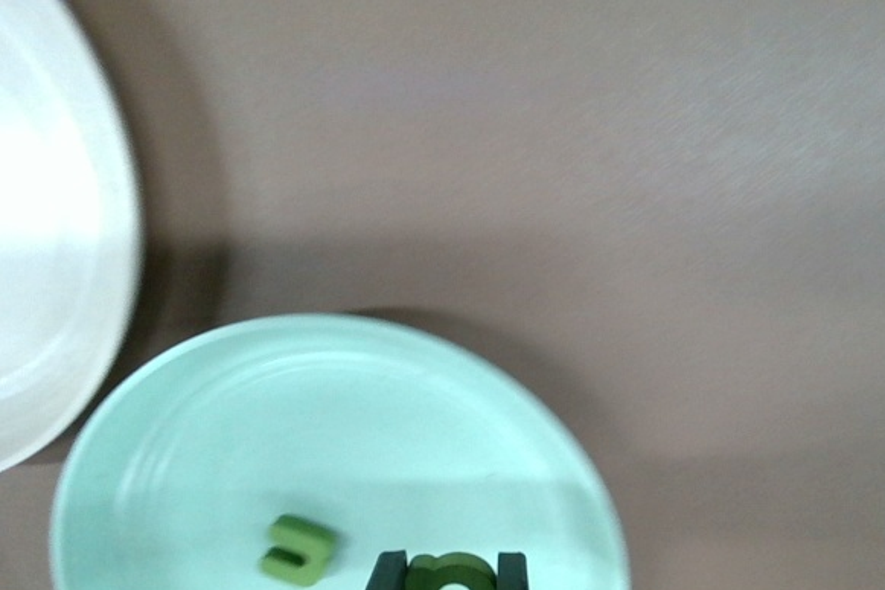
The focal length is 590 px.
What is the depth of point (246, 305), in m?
0.207
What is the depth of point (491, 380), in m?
0.183
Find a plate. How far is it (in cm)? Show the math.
Location: (363, 427)
Endpoints: (53, 521), (590, 464)
Size in pixels = √((590 − 53)² + (521 − 464)²) = 540 px
Real size ≈ 18.4 cm
Depth = focal length × real size / size in pixels = 590 × 18.4 / 540 = 20.1 cm
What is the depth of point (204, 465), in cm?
21.5
